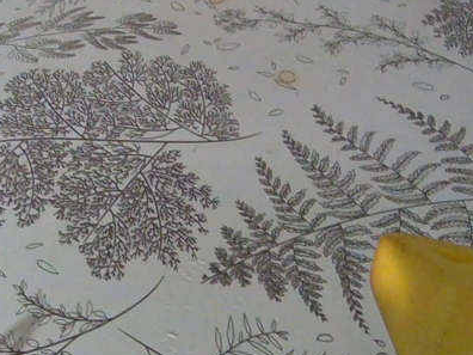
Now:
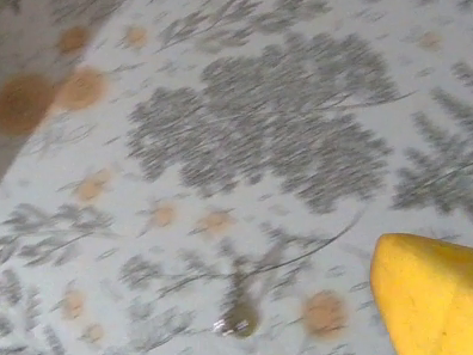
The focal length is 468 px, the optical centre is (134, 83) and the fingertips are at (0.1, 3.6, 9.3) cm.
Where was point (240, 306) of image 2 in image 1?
out of view
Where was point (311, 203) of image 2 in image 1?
[94, 262]
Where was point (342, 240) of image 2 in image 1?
[122, 322]
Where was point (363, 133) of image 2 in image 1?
[184, 176]
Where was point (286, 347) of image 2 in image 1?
out of view
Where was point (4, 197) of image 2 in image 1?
out of view
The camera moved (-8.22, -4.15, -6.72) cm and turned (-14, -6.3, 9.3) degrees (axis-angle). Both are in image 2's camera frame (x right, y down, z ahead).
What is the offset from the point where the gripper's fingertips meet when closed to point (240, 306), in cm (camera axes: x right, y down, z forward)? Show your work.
In image 1: out of view, so can't triangulate
Depth by eye ≈ 23.4 cm
Right of the camera ≈ 5.3 cm
Down from the camera ≈ 11.3 cm
From the fingertips = (right, down, depth) − fingertips = (5.3, 11.3, 23.4) − (0.1, 3.6, 9.3) = (5.2, 7.7, 14.1) cm
Between the fingers? no
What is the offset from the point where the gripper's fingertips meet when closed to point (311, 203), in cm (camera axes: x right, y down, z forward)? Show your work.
In image 1: (94, 262)
Lens distortion: small
With the camera's turn undone = (94, 262) rotated by (14, 6.3, -9.3) degrees = (165, 140)
Shift in x = 165 − 311 = -146 px
Pixels from centre = 165 − 134 = 31 px
Depth = (focal length × move right − pixels from centre × move ahead) ÷ shift = (468 × (-8.22) − 31 × (-6.72)) ÷ (-146) = (-3846.96 − (-208.32)) ÷ (-146) = -3638.64 ÷ (-146) = 24.9 cm
Right of the camera = (x − centre x) × depth ÷ focal length = (311 − 134) × 24.9 ÷ 468 = 9.4 cm
Down from the camera = (y − centre y) × depth ÷ focal length = (203 − 83) × 24.9 ÷ 468 = 6.4 cm
From the fingertips = (right, down, depth) − fingertips = (9.4, 6.4, 24.9) − (0.1, 3.6, 9.3) = (9.3, 2.8, 15.6) cm
Between the fingers? no
